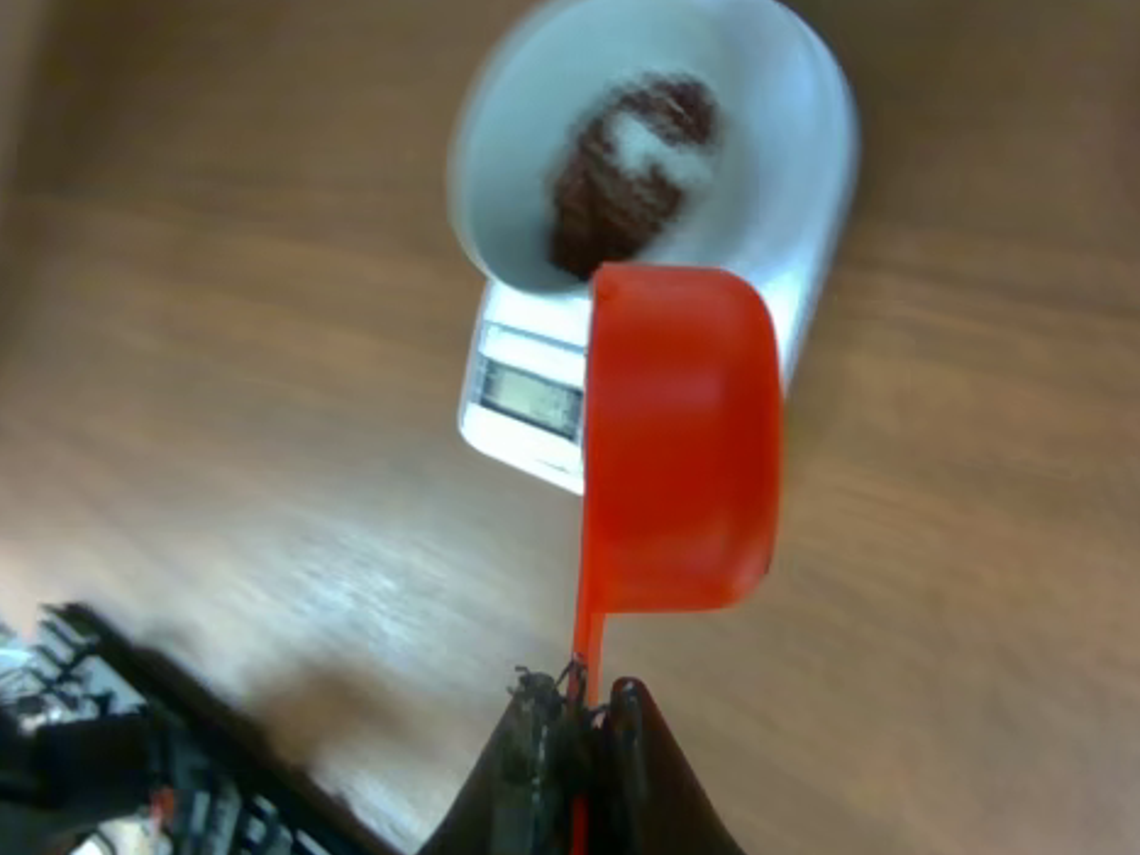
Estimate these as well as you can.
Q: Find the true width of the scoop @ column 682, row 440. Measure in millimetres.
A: 24 millimetres
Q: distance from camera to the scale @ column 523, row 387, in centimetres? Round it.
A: 38 centimetres
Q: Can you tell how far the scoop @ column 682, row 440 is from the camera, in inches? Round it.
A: 4 inches
